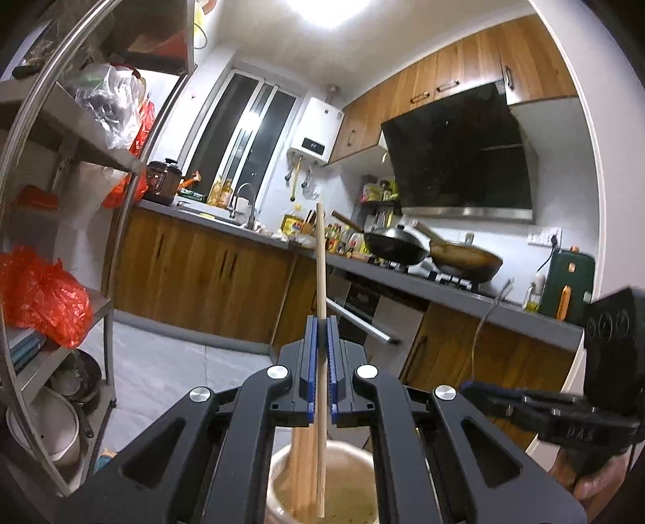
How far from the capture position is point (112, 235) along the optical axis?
1083mm

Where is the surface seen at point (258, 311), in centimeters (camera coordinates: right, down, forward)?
(-38.8, 30.0, 153.6)

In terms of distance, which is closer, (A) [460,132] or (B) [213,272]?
(A) [460,132]

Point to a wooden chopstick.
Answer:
(321, 258)

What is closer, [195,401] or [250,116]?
[195,401]

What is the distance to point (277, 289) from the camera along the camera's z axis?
61.62 inches

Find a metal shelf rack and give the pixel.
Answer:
[101,161]

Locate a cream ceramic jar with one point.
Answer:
[355,484]

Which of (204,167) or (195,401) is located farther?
(204,167)

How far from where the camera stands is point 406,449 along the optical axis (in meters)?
0.046

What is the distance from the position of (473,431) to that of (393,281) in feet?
2.305

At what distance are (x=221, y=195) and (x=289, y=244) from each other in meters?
0.839

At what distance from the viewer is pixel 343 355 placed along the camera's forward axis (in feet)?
0.301

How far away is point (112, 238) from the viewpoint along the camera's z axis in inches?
42.75

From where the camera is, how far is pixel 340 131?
1.942 meters

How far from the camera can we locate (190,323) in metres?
1.362

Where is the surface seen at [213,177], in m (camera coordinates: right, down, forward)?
(-0.898, -0.738, 1.892)

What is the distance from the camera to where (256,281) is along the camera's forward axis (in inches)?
59.09

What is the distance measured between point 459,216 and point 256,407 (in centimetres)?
139.3

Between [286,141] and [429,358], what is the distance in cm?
207.9
